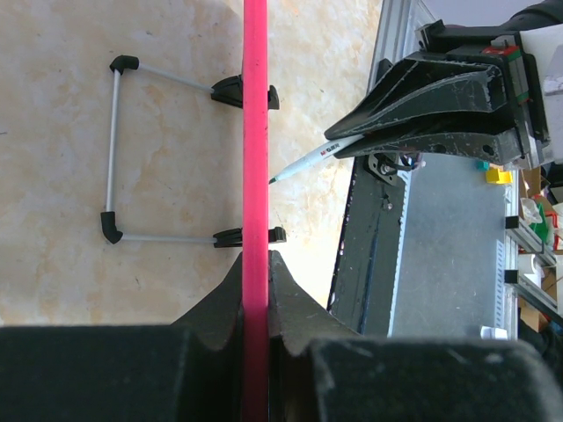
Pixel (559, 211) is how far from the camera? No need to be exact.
290 centimeters, roughly.

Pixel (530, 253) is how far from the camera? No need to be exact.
92 centimeters, roughly.

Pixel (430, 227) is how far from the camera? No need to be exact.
64 centimeters, roughly.

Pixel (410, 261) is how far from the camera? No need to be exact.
58 centimeters, roughly.

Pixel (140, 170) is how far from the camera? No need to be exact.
31 centimeters, roughly.

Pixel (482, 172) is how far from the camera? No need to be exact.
82 centimeters, roughly.

